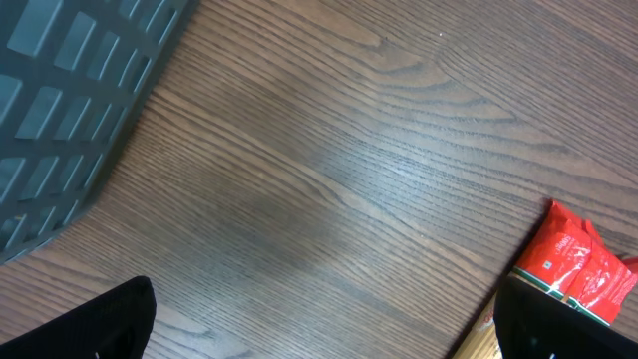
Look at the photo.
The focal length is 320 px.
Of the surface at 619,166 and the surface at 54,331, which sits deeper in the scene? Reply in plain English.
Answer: The surface at 619,166.
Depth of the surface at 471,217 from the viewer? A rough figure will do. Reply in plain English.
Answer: 28cm, roughly.
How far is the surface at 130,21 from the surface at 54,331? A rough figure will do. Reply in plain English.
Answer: 17cm or so.
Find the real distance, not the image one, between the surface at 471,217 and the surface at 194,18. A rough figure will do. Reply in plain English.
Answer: Best guess: 28cm.
